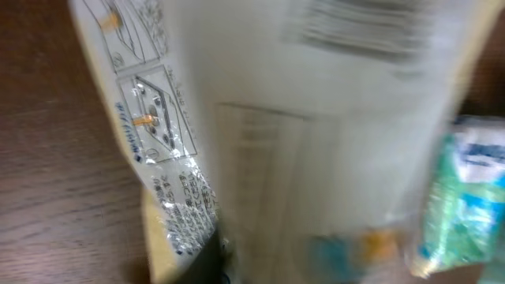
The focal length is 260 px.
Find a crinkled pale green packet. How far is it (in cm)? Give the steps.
Position in the image: (465, 203)
Endpoints: (449, 268), (487, 118)
Apparent span = √((487 - 449)² + (268 - 118)²) = 155 px
True span ≈ 7.7 cm
Depth = focal length · true span / apparent span = 260 · 7.7 / 155 = 12.9 cm
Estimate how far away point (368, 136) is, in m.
0.118
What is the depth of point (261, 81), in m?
0.111
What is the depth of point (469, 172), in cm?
11.8
